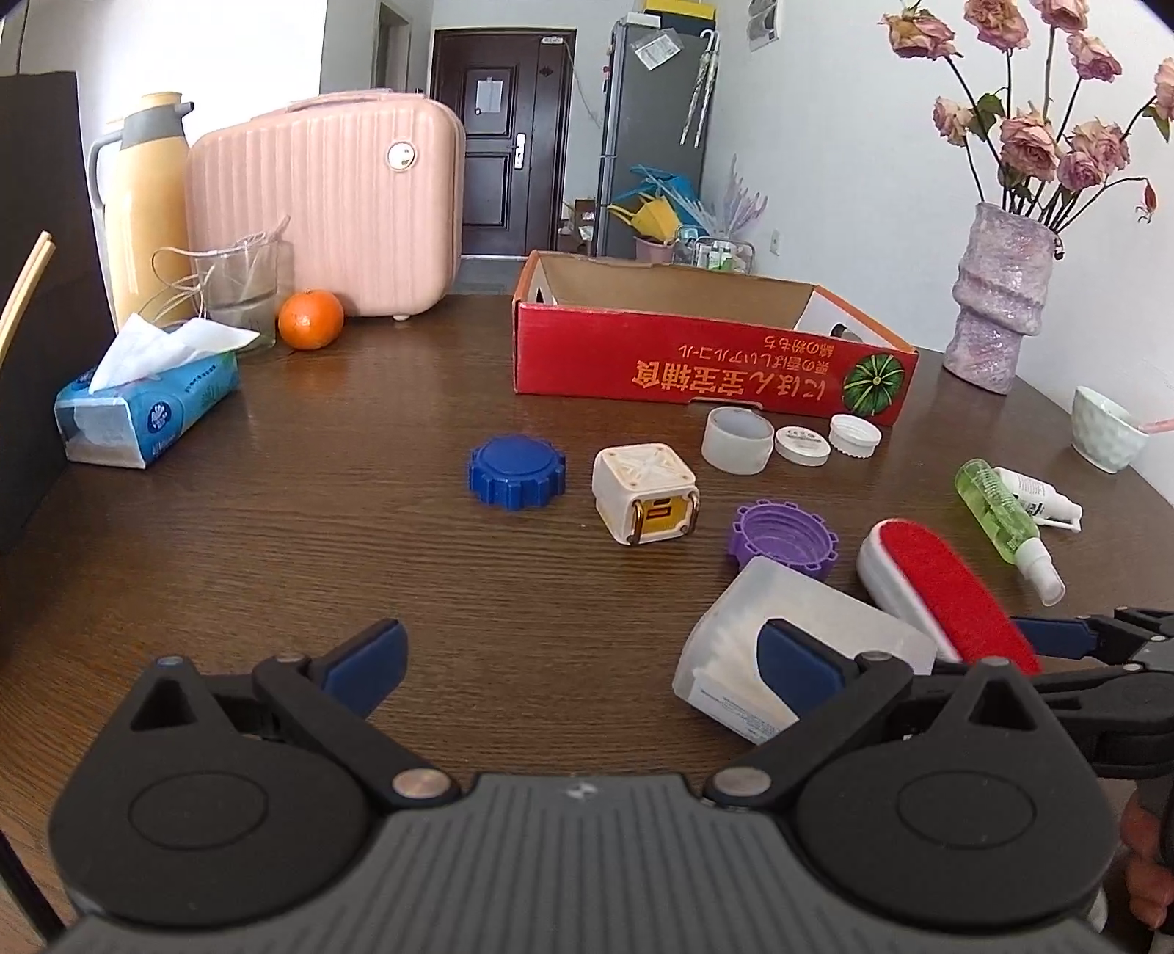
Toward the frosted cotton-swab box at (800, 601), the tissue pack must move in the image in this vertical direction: down.
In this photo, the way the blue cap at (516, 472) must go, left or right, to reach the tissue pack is left.
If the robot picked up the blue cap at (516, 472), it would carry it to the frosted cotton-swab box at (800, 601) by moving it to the right in the frame.
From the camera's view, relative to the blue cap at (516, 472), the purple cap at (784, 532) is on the right.
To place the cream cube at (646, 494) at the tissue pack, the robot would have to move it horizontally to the left in the image.
